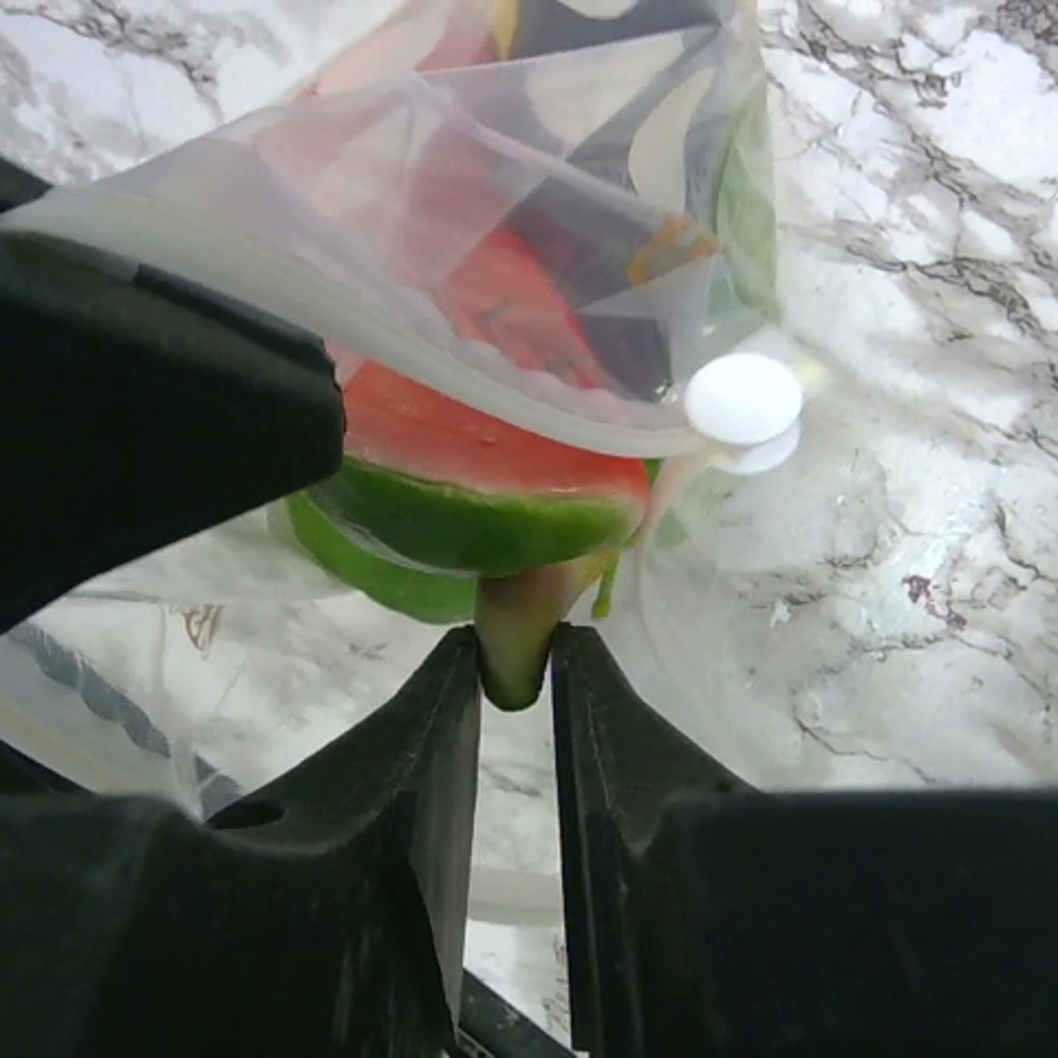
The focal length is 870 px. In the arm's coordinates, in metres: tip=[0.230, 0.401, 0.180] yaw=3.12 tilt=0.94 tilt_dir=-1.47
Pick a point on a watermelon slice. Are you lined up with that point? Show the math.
Watermelon slice: at (490, 468)
Going straight down, the gripper lands at: (528, 648)
Gap right in the image ≈ -0.001 m
Gap up in the image ≈ 0.028 m
Image right, in the arm's axes = (cos(yaw), sin(yaw)) = (cos(3.12), sin(3.12)) = (-1.000, 0.022)
Image up, in the arm's axes = (-sin(yaw), cos(yaw)) = (-0.022, -1.000)
Move = gap right · image right + gap up · image up = -0.001 · (-1.000, 0.022) + 0.028 · (-0.022, -1.000) = (0.000, -0.028) m
Goal = tip + move = (0.230, 0.401) + (0.000, -0.028) = (0.230, 0.373) m
Length of the move = √(0.000² + (-0.028)²) = 0.028 m
Lined up (within 0.02 m)? 0.028 ≥ 0.02, so no
